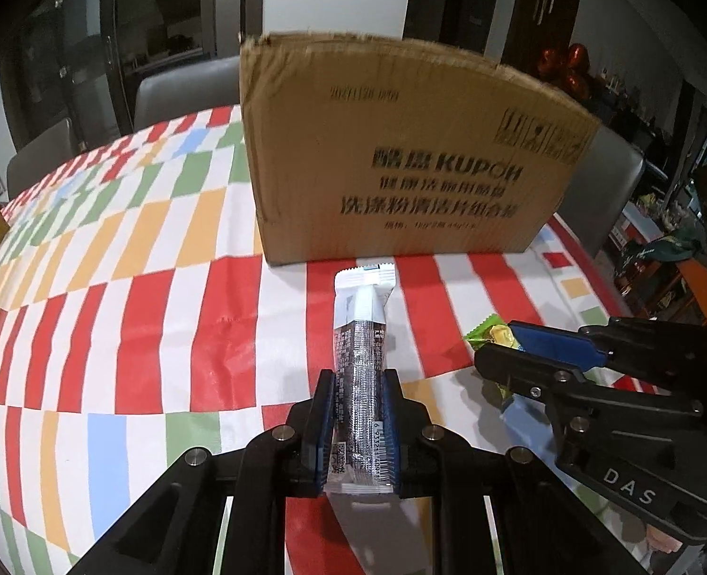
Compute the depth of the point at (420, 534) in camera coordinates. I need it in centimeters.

10.7

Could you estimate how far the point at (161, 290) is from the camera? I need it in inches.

7.4

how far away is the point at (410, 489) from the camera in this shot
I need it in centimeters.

6.3

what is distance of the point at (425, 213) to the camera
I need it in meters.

0.186

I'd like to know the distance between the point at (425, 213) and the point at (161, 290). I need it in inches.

7.9

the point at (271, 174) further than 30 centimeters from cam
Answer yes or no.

no

